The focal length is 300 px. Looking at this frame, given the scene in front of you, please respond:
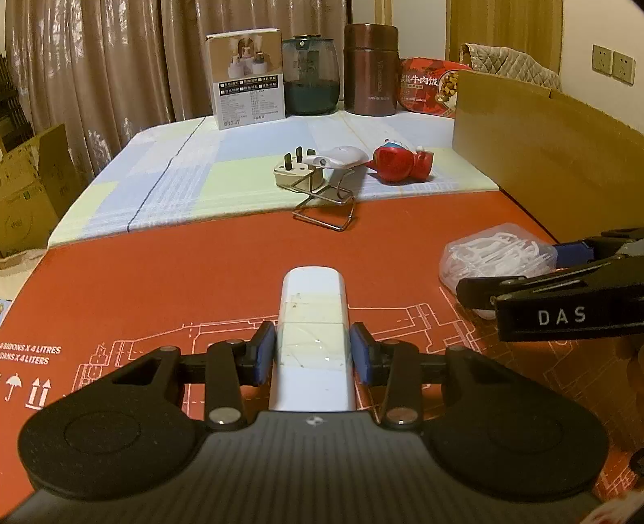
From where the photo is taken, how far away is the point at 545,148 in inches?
8.97

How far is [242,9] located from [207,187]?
49.97 inches

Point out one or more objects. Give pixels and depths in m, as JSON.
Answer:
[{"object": "red mat", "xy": [160, 282], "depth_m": 0.210}]

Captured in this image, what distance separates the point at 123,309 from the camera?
0.615 ft

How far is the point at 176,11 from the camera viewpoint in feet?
2.823

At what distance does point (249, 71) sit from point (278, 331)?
49.2 centimetres

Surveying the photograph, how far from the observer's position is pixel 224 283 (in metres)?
0.210

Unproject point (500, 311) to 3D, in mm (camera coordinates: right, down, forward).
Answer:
(73, 20, 108)

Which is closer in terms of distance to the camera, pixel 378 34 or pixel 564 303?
pixel 564 303

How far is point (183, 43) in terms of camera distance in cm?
98.0

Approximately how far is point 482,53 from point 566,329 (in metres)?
0.776

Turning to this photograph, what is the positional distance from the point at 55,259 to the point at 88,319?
13.3cm

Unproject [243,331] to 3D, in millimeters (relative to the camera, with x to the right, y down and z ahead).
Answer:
(-47, 42, 177)

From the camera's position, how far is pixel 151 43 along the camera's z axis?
0.955 metres

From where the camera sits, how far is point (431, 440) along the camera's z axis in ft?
0.171

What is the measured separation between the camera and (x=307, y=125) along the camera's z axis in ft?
1.627

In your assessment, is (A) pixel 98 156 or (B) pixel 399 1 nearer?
(B) pixel 399 1

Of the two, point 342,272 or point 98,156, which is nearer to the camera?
point 342,272
